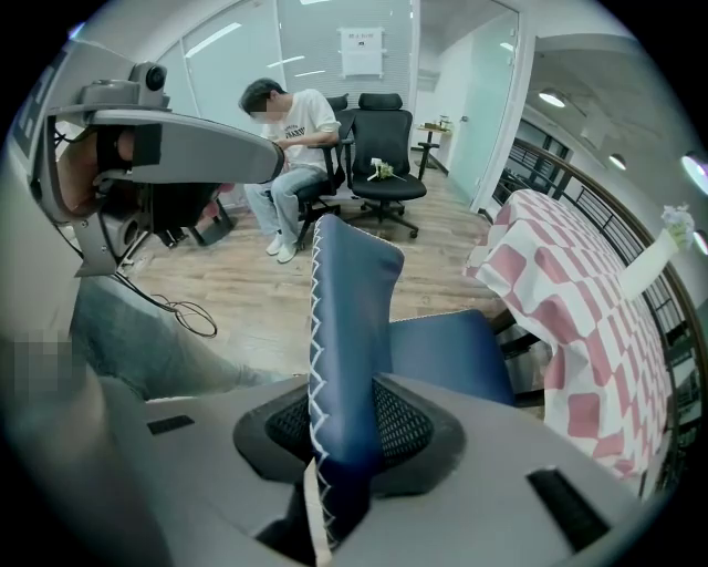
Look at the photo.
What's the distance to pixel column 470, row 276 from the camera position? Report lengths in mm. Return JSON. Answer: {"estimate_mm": 519}
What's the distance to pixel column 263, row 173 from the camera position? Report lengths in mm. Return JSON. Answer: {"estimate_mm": 75}
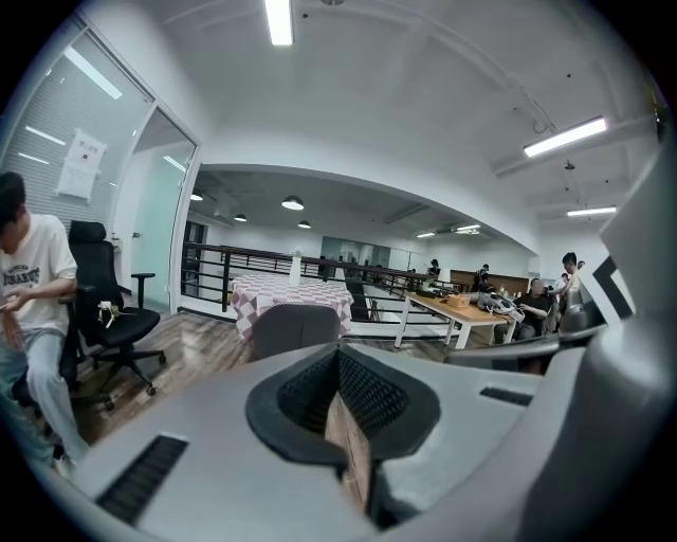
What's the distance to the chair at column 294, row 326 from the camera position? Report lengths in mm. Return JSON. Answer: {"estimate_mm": 652}
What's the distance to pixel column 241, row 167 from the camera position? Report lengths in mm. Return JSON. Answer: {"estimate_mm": 1847}
